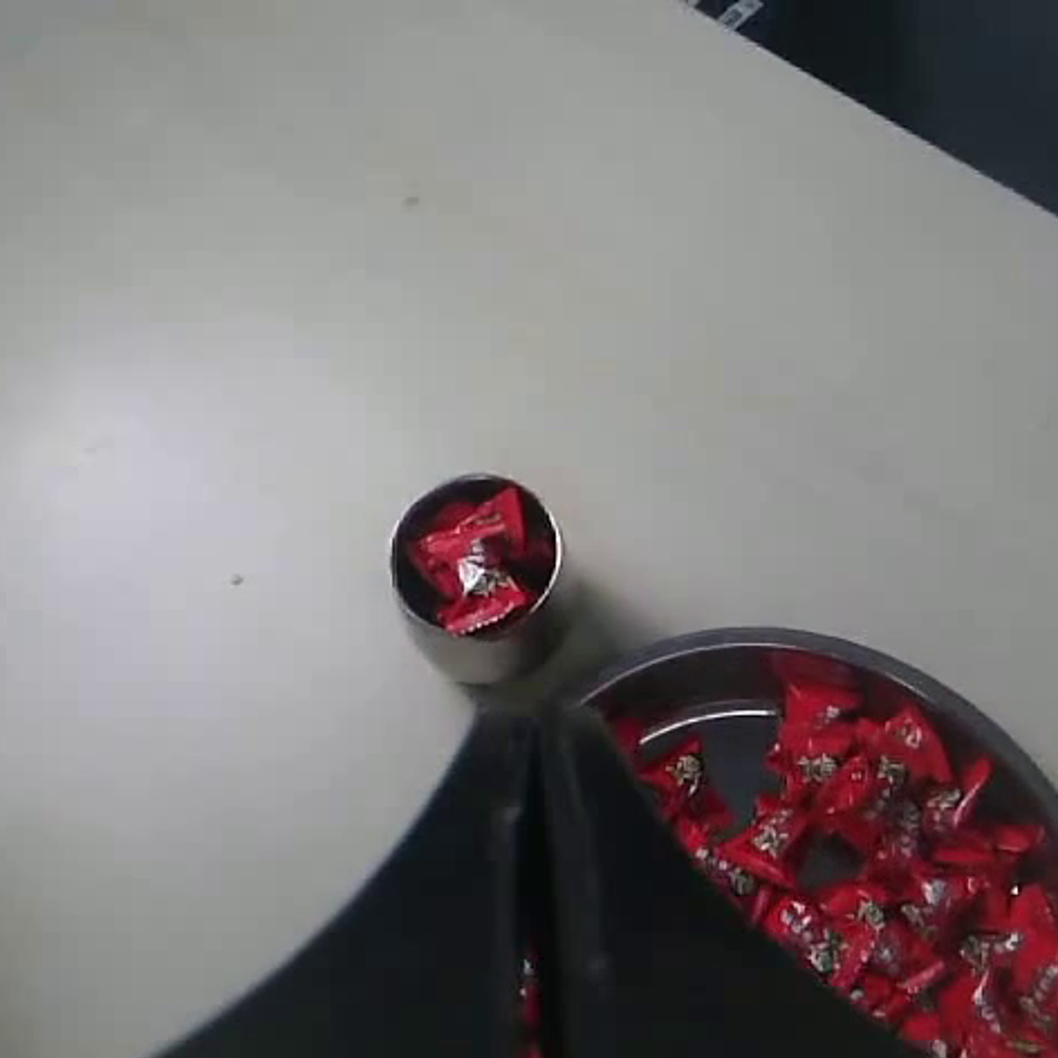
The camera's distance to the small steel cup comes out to 41.3 centimeters.
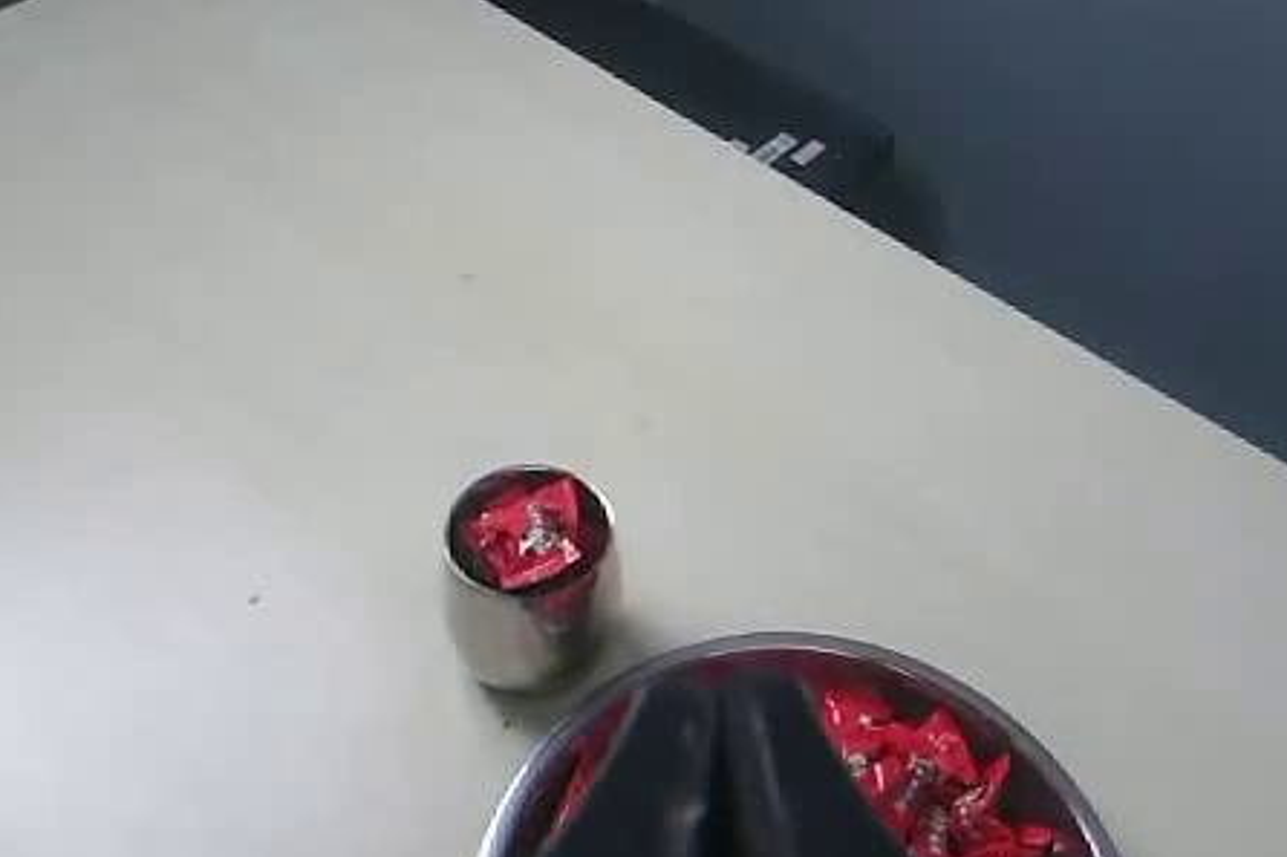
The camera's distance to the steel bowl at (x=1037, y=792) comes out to 54.6 centimeters.
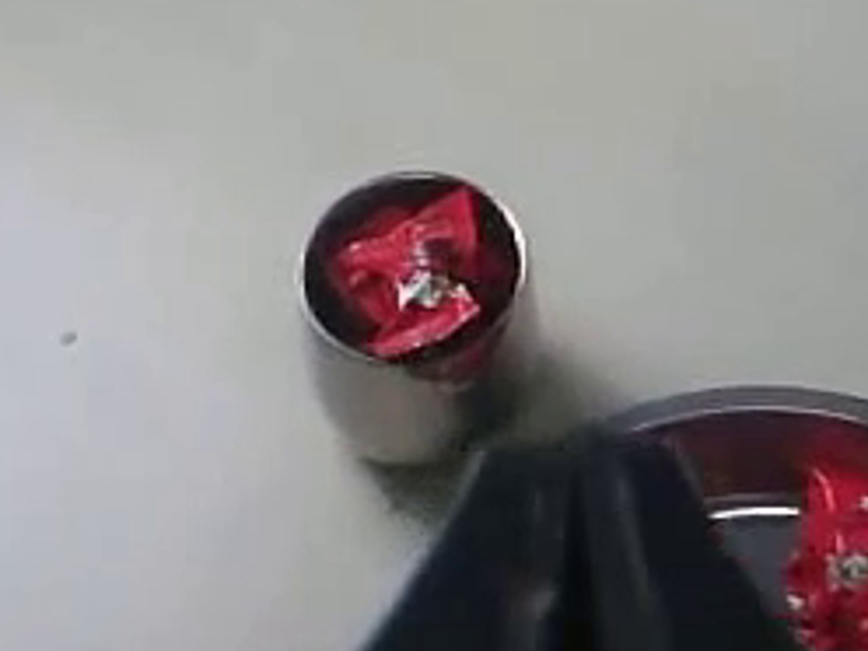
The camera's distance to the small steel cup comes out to 49.6 centimeters.
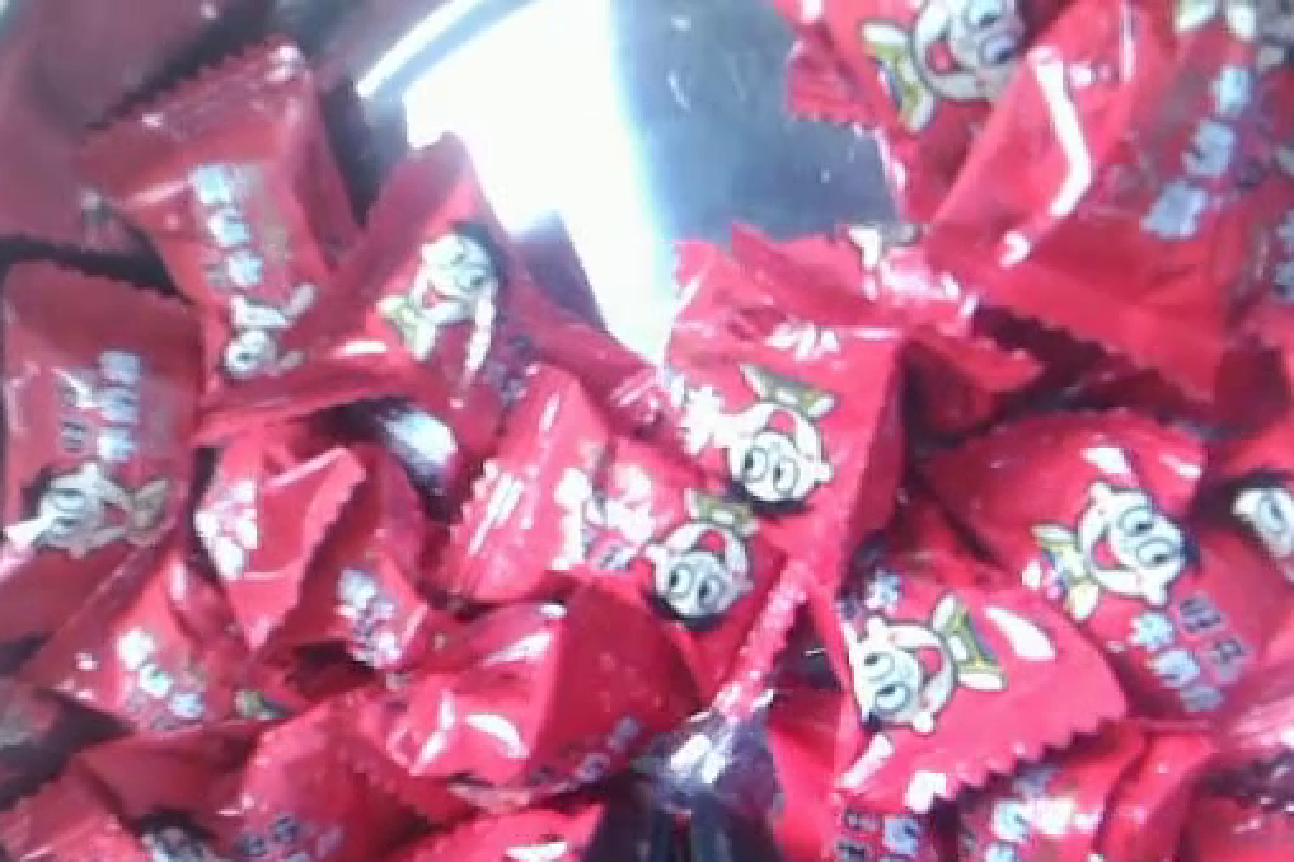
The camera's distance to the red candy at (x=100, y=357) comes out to 15.2 centimeters.
